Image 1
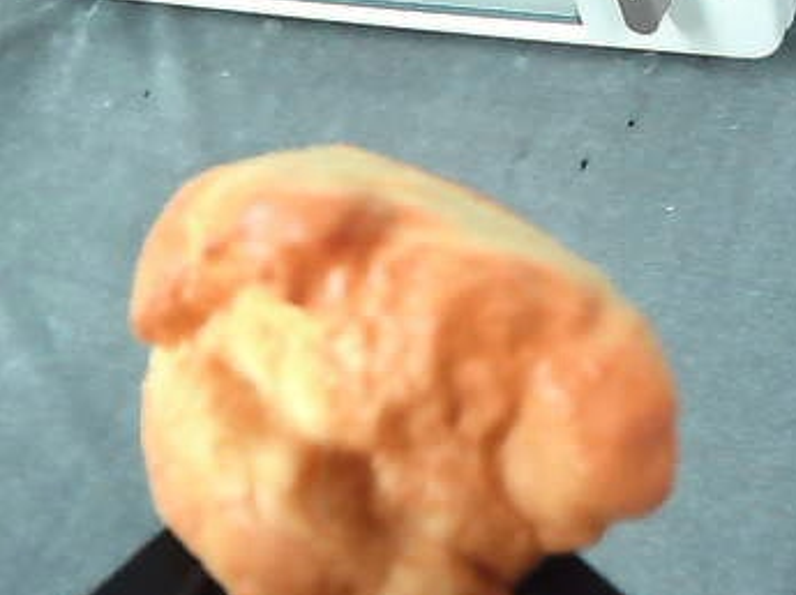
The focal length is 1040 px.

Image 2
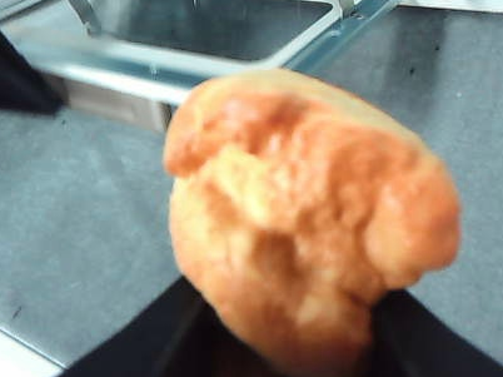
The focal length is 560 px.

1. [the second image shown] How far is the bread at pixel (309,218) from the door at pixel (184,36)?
41.0 cm
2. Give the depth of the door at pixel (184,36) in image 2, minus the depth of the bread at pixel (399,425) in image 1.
39.1 cm
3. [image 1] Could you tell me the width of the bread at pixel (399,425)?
4.7 cm
